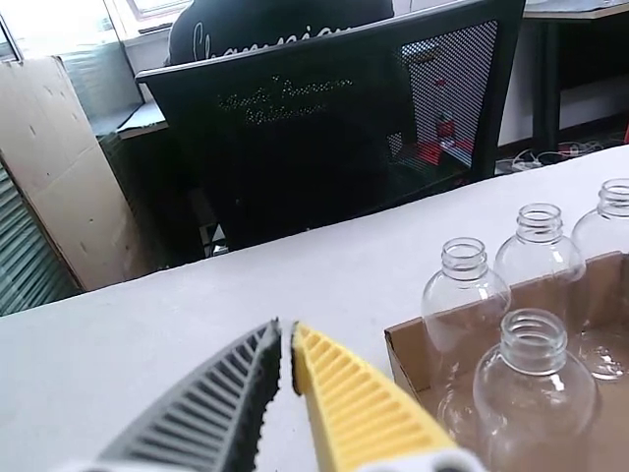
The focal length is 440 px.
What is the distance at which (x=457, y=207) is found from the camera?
0.452 meters

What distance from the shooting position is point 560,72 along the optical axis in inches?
79.51

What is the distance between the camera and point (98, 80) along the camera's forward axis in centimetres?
153.0

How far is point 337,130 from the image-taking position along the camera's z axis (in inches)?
25.52

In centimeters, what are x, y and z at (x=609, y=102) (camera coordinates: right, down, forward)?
(142.2, -64.9, 214.9)

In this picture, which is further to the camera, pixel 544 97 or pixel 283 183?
pixel 544 97

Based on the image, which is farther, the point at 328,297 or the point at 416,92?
the point at 416,92

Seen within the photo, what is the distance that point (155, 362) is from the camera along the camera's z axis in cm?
36.9

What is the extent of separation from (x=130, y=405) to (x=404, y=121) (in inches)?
20.24

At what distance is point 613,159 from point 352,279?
0.306 metres

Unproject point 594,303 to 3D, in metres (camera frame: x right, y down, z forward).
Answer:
(0.161, 0.038, 0.257)

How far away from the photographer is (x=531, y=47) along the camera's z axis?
2.078 meters

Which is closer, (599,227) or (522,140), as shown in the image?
(599,227)

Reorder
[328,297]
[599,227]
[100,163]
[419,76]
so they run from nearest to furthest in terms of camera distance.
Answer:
[599,227], [328,297], [419,76], [100,163]

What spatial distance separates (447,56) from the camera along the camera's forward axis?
60.1 cm

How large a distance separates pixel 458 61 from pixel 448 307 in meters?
0.499

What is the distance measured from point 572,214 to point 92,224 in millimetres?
1112

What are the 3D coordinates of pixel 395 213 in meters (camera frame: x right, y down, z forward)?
(0.085, -0.025, 0.471)

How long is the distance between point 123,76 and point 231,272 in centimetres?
161.6

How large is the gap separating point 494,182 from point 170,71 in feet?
1.339

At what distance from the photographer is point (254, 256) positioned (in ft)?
1.551

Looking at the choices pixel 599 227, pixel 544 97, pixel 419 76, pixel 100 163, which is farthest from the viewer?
pixel 544 97

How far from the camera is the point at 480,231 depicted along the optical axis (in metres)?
0.408
